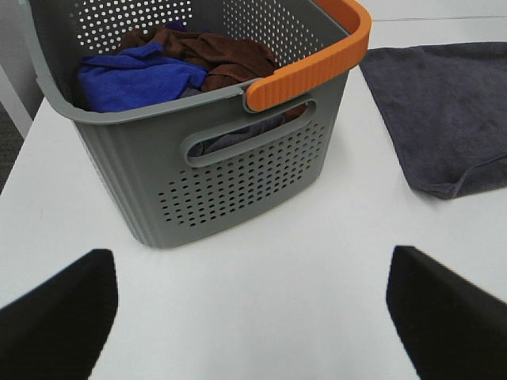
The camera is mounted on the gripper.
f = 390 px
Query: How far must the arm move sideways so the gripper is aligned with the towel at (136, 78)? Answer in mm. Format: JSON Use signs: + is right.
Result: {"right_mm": -129}
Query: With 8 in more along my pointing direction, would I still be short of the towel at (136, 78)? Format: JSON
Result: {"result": true}
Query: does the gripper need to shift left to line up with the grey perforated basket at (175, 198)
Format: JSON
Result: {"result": true}
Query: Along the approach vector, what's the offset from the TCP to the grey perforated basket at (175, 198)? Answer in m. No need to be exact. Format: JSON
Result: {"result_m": 0.20}
